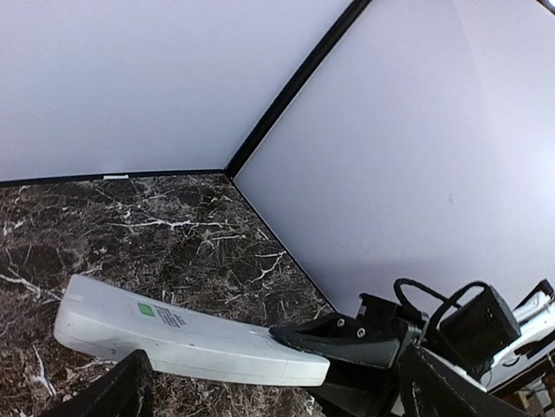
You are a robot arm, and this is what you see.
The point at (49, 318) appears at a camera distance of 12in.
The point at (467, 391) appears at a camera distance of 2in.
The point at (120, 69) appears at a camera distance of 17in.
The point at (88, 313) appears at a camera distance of 3in.
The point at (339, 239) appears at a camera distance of 31in.
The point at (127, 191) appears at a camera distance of 23in.
